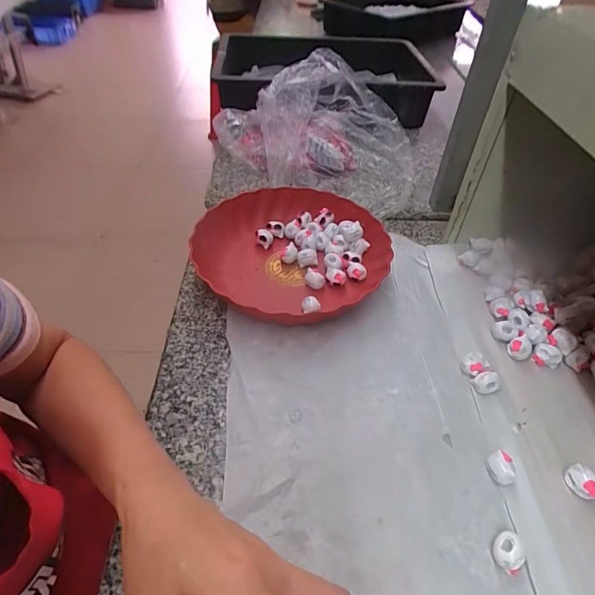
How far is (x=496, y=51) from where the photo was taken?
0.491m

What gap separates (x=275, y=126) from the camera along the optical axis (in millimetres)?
623

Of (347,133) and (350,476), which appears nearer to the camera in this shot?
(350,476)

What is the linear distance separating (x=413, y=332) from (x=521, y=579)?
9.42 inches

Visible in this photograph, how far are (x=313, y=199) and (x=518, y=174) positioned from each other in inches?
10.46

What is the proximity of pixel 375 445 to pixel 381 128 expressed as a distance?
1.804 ft

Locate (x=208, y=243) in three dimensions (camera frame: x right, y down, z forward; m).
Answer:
(-0.118, -0.072, 0.529)

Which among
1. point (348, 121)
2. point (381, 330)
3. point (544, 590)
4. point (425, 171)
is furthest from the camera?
point (425, 171)

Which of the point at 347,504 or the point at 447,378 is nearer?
the point at 347,504

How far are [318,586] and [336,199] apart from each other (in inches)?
19.10

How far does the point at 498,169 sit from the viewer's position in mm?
475

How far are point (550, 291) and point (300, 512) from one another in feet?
1.209

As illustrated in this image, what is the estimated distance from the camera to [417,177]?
69.7 cm

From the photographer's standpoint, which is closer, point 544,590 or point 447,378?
point 544,590

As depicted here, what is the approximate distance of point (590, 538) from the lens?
0.995 feet

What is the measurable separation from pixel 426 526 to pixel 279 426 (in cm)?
14.7

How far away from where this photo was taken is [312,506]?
325 mm

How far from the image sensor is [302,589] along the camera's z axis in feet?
0.664

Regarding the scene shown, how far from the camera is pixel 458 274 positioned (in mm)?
515

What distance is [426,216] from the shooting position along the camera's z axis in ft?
2.081

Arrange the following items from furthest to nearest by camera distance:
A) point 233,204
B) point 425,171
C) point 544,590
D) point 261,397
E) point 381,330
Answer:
point 425,171
point 233,204
point 381,330
point 261,397
point 544,590

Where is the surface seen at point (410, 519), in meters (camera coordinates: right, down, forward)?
(0.091, 0.178, 0.318)

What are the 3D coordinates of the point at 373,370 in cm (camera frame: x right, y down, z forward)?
(8.1, 7.7, 42.0)
